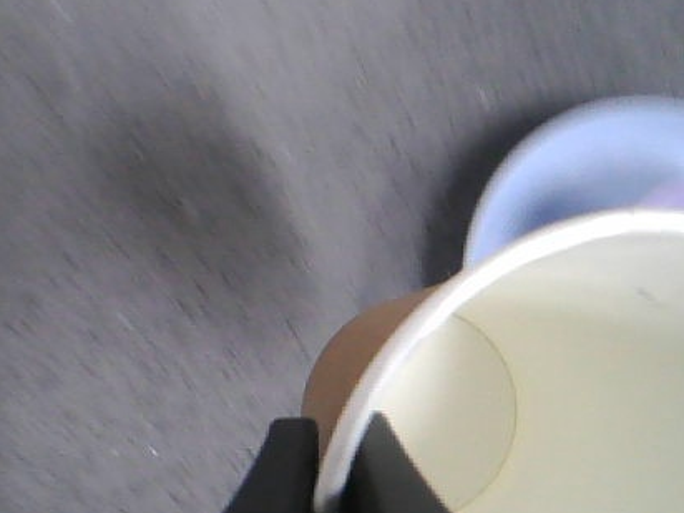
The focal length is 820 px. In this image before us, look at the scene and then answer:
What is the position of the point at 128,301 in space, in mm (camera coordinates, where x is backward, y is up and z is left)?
(-341, -19, 90)

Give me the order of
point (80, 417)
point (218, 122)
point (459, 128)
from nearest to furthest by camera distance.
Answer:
point (80, 417), point (218, 122), point (459, 128)

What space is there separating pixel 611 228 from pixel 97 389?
0.267 metres

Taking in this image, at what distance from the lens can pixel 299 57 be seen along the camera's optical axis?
39.7 centimetres

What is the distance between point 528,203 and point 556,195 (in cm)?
1.9

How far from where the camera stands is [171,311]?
1.131 feet

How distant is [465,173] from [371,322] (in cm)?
25.7

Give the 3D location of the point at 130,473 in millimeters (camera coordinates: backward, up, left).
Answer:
(-322, -86, 84)

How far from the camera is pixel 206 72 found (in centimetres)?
38.2

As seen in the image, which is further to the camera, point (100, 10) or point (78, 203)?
point (100, 10)

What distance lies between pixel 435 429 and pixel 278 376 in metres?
0.153

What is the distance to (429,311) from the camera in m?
0.101

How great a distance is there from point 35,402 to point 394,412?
0.177 metres

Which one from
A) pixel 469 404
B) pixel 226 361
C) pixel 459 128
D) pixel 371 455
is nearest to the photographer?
pixel 371 455

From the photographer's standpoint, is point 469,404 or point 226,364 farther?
point 226,364

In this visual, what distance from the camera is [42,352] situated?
0.325m

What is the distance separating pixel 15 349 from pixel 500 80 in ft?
0.873

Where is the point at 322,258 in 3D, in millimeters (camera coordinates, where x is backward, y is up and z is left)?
(-369, -1, 9)

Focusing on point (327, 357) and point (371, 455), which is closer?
point (371, 455)

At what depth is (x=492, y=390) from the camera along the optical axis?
0.204 metres

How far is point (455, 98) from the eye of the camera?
1.351 feet

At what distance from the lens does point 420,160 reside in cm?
39.5

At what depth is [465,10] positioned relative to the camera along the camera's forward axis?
0.431m
